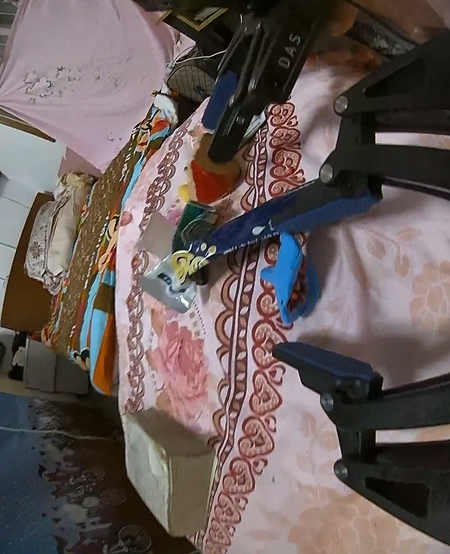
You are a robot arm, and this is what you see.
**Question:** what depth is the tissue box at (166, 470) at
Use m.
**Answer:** 0.132

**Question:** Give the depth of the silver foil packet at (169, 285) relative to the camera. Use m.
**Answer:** 0.179

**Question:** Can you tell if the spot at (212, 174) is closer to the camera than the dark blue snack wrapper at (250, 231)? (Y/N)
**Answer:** N.

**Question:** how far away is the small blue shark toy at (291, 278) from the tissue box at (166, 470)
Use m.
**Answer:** 0.155

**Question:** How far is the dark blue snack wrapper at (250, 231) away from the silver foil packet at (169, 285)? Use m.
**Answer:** 0.080

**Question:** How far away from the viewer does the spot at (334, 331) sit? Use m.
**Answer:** 0.113

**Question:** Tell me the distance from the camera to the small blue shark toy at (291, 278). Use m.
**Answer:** 0.112

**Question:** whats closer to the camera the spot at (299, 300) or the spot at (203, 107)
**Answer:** spot at (299, 300)

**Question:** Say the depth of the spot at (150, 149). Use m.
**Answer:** 0.754

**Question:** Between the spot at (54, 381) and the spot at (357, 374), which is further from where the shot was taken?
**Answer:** spot at (54, 381)

